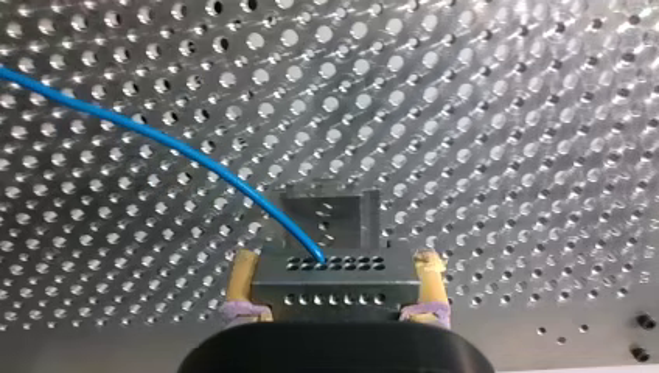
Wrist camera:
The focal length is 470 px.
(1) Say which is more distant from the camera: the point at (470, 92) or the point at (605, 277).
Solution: The point at (605, 277) is deeper.
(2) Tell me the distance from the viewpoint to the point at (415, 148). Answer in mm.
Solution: Its depth is about 299 mm.
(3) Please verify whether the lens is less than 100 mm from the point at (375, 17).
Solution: Nope
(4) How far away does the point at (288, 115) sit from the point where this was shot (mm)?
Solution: 290 mm from the camera.
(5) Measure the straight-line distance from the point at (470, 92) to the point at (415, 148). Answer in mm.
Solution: Straight line: 47 mm.
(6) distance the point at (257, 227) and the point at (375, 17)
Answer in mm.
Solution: 155 mm or so.
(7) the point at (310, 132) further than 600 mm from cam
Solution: Nope
